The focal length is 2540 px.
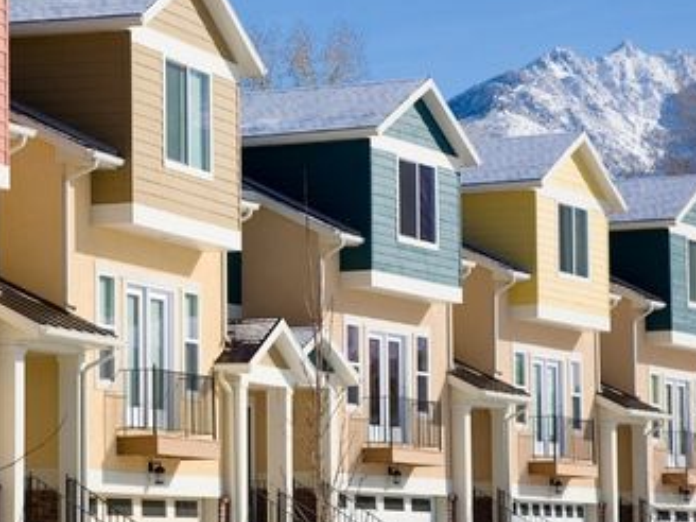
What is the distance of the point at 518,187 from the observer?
168 ft

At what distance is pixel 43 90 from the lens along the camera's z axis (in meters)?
36.8

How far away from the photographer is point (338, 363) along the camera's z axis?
41.7 meters

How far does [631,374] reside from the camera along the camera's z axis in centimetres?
5736

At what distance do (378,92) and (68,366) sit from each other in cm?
1243

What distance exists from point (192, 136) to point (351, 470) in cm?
885

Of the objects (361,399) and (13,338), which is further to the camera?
(361,399)

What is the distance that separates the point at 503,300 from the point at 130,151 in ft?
52.8

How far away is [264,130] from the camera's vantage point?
148ft

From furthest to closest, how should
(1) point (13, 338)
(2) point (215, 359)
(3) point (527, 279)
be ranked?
(3) point (527, 279) → (2) point (215, 359) → (1) point (13, 338)

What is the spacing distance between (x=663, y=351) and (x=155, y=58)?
2486cm

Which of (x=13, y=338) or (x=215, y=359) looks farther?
(x=215, y=359)

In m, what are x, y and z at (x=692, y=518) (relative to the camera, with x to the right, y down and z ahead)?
(8.15, 6.10, 60.41)

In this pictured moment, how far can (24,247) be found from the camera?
3570 cm

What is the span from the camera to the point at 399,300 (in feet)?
153

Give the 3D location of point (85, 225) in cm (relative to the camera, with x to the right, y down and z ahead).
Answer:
(-373, -50, 3613)

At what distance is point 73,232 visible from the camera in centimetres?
3562

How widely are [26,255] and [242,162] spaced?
10.2m

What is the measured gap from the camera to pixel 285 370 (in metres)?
41.2

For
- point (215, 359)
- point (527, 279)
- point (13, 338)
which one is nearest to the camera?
point (13, 338)

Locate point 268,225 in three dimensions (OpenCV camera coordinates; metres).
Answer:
(-1.36, -0.60, 43.51)

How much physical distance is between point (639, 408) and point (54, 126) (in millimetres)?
22728

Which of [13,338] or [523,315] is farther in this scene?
[523,315]
